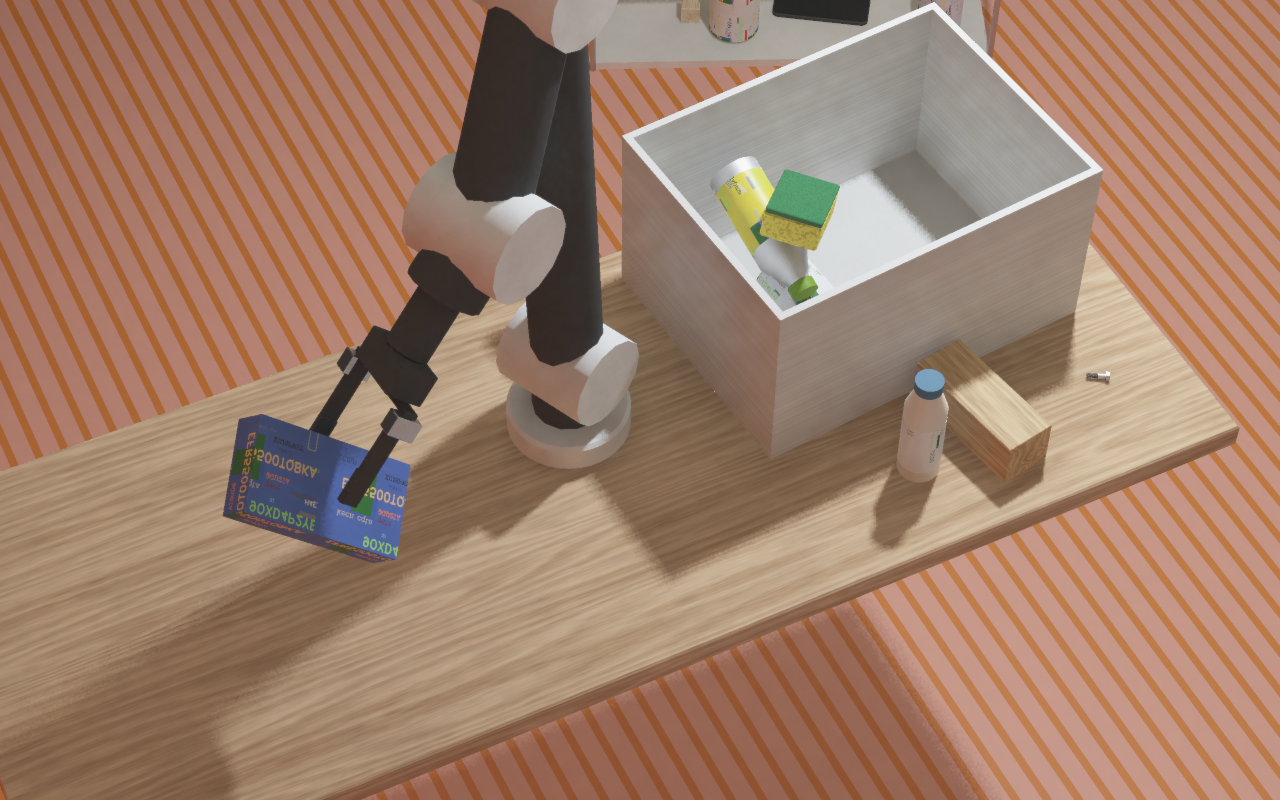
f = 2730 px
depth of the bottle seen at (923,428)
Measure in m. Tell me briefly. Approximately 2.8 m.
point (1059,528) or point (1142,463) nearer to camera
Tell me briefly. Closer: point (1142,463)
Let me know whether the sponge seen at (799,210) is farther from the camera than 1 m. (Y/N) Y
Would you say point (805,377) or point (310,47) is farther from the camera? Answer in a sentence. Point (310,47) is more distant.
How far is the box seen at (308,487) from me, looking through this camera, in m? Tell me briefly. Roughly 2.5 m from the viewpoint.
Tell me by how much point (602,47) is farther from the camera than point (785,324). Measure in m. Tell me briefly. 1.8 m farther.
